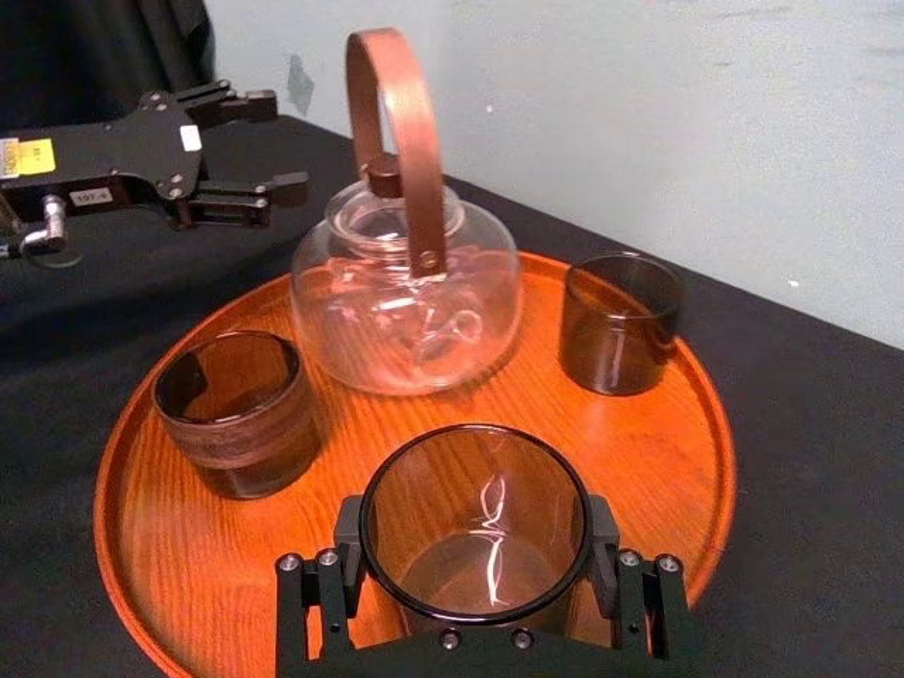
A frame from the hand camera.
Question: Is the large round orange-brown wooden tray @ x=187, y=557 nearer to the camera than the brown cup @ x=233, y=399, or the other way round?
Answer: large round orange-brown wooden tray

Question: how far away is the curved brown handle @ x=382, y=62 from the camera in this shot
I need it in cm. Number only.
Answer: 24.3

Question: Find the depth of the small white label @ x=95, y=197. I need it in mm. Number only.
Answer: 295

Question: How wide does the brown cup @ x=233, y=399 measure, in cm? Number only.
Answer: 6.5

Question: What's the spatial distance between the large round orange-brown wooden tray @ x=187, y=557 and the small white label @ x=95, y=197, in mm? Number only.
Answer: 195

